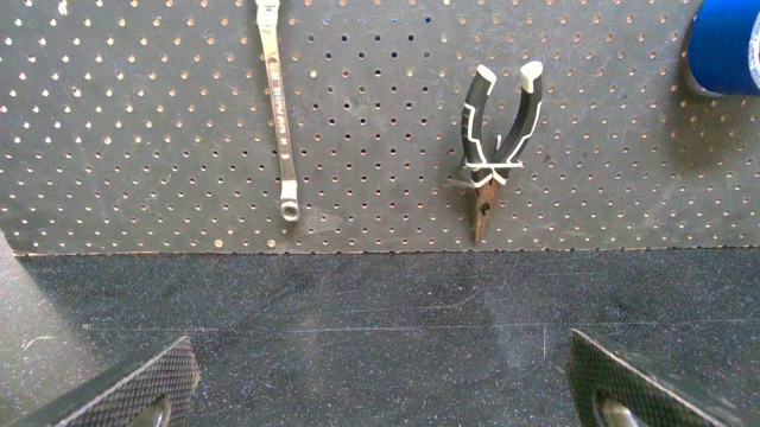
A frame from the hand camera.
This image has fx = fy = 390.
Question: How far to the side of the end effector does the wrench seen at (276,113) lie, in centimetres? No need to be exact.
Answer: left by 9 cm

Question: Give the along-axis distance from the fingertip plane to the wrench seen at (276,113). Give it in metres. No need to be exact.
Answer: 0.24 m

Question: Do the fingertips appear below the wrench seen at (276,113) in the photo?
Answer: yes

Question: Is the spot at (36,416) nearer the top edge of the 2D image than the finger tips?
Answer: no

